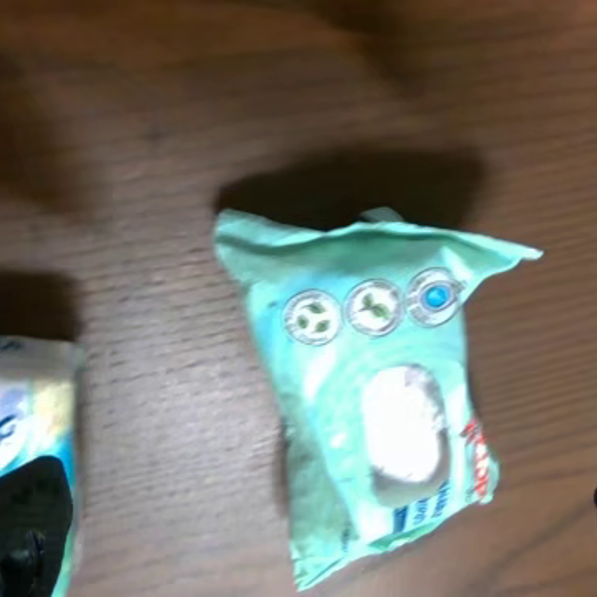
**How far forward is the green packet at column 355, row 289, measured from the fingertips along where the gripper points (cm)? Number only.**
4.2

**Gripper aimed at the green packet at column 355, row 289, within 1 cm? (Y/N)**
N

